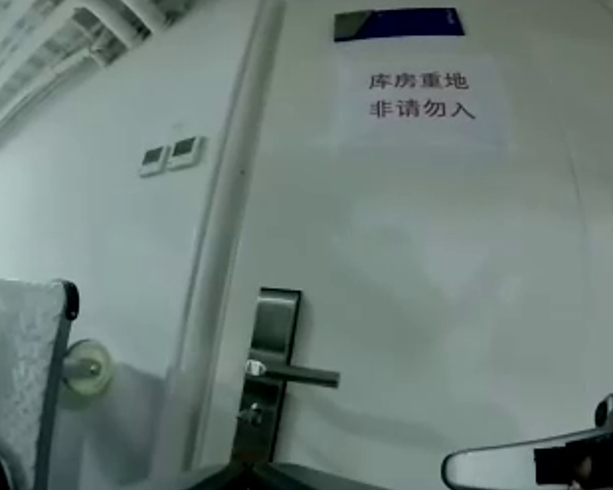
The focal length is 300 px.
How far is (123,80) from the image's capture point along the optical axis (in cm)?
101.7

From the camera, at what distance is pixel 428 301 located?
0.416m

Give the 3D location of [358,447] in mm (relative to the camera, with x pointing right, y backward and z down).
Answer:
(85, -355, 273)

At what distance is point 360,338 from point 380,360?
0.136 feet

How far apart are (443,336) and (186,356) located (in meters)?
0.422

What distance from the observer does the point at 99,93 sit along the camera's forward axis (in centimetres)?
105.2

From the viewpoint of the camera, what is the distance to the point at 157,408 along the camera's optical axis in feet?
1.531

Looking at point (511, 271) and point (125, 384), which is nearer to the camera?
point (511, 271)

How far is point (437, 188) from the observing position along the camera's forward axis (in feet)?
1.566

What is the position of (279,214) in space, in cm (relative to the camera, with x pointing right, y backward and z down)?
(-4.5, -53.1, -5.4)

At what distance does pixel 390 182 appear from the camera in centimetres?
50.0

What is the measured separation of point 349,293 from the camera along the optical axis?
1.468 ft

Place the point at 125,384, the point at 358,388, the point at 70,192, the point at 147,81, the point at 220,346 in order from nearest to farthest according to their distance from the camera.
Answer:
the point at 358,388, the point at 220,346, the point at 125,384, the point at 70,192, the point at 147,81

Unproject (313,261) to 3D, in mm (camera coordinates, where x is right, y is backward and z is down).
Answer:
(11, -481, 26)

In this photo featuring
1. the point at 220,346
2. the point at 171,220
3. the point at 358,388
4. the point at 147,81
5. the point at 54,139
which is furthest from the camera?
the point at 54,139

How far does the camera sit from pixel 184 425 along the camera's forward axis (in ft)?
1.394

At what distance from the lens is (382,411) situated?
0.369 metres

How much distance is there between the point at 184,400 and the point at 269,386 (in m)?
0.176

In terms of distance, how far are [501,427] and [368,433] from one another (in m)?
0.182

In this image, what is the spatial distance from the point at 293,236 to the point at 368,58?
42.7 centimetres

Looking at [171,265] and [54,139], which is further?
[54,139]

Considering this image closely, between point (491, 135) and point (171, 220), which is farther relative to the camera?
point (171, 220)

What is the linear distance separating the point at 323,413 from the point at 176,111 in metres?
0.835
